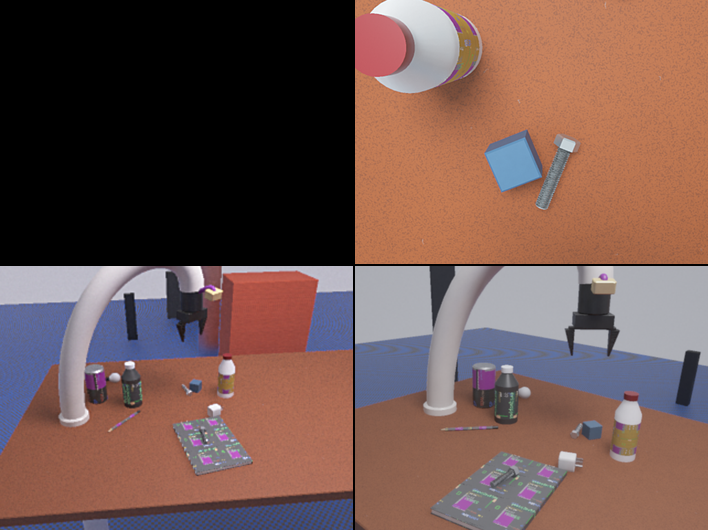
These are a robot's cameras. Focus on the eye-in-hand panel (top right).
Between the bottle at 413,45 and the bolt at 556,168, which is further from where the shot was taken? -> the bolt
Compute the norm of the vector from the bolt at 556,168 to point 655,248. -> 12.2cm
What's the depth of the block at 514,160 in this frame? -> 32.1cm
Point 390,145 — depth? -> 36.0cm
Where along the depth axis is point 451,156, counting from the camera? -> 35.9cm
